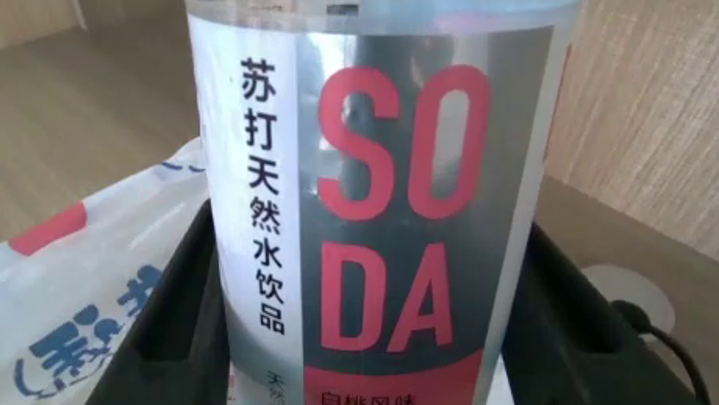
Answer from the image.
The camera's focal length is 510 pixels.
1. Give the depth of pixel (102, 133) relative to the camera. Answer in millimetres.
Around 423 millimetres.
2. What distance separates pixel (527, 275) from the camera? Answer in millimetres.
Around 98 millimetres.
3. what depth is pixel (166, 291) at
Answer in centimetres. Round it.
Around 9 centimetres.
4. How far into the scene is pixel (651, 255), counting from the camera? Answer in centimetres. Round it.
Around 37 centimetres.
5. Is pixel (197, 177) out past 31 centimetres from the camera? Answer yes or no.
No.
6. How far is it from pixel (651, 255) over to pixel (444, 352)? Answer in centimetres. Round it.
Around 34 centimetres.
